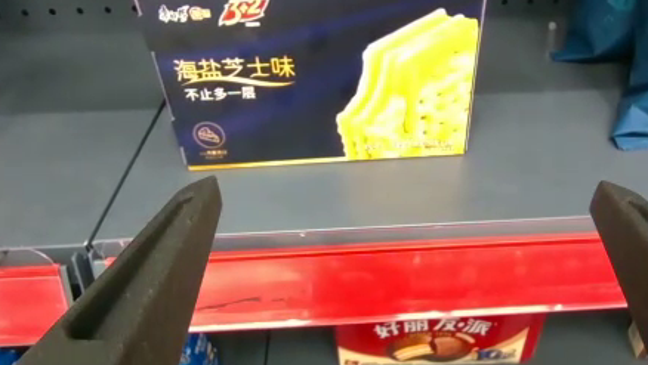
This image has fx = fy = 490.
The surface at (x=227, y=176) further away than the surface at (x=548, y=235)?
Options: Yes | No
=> Yes
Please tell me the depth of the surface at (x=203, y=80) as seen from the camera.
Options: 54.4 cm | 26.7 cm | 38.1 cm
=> 26.7 cm
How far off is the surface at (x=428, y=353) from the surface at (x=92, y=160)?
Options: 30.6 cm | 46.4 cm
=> 46.4 cm
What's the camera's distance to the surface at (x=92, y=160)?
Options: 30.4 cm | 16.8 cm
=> 30.4 cm
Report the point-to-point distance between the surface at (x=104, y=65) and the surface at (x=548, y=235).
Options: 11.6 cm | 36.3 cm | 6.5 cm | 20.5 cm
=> 36.3 cm
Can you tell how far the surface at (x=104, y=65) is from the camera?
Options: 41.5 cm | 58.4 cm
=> 41.5 cm
